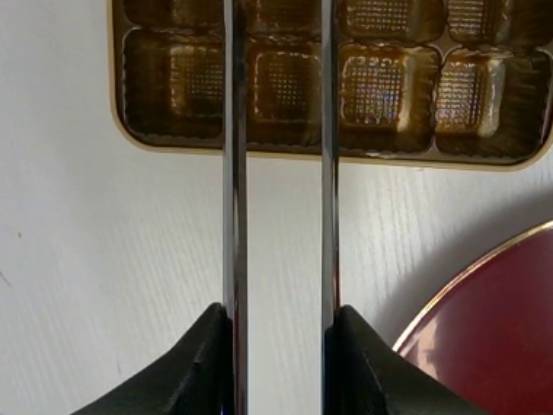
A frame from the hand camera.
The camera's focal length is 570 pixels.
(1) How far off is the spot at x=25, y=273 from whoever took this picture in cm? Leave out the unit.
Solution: 32.3
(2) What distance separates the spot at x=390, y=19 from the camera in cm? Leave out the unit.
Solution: 26.6
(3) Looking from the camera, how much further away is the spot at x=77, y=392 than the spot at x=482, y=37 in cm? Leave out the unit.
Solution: 7.1
